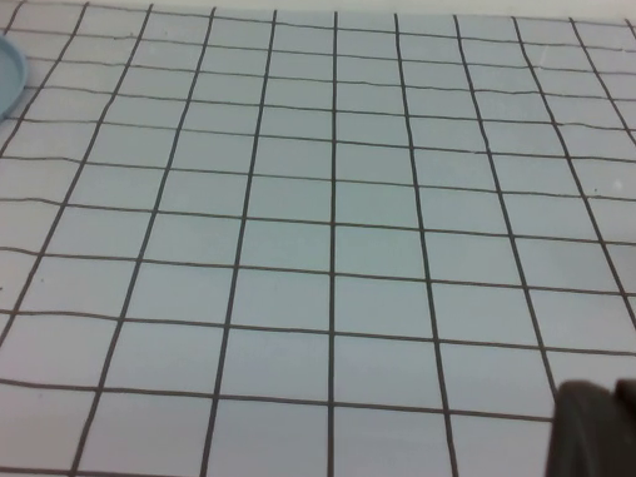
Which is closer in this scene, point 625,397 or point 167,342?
point 625,397

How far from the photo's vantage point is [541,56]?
0.54 m

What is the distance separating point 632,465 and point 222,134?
1.218 feet

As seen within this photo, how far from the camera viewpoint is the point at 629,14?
58.9 centimetres

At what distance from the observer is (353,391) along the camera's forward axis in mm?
313

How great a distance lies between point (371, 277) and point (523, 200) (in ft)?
0.36

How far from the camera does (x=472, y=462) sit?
0.966 feet

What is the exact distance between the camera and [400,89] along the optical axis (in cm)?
49.3

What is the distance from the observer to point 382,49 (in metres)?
0.53

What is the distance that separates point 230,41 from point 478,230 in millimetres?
230

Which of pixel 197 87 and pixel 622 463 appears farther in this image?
pixel 197 87

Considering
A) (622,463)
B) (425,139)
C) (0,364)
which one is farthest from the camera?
(425,139)

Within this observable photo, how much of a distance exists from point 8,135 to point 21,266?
105 mm

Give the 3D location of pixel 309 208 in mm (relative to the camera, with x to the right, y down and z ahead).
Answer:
(-4, -16, 396)

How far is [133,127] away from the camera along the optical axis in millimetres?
435

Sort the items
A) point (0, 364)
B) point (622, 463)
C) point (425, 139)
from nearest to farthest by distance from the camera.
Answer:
point (622, 463) → point (0, 364) → point (425, 139)

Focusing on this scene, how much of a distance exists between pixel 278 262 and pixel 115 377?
97 millimetres

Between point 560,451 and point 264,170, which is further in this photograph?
point 264,170

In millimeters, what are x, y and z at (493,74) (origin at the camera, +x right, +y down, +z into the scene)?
(119, -112, 517)

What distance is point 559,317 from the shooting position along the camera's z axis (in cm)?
35.5

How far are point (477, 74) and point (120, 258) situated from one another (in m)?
0.28

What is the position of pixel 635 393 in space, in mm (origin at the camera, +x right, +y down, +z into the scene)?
(44, 22, 108)

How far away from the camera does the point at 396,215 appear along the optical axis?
0.40 m
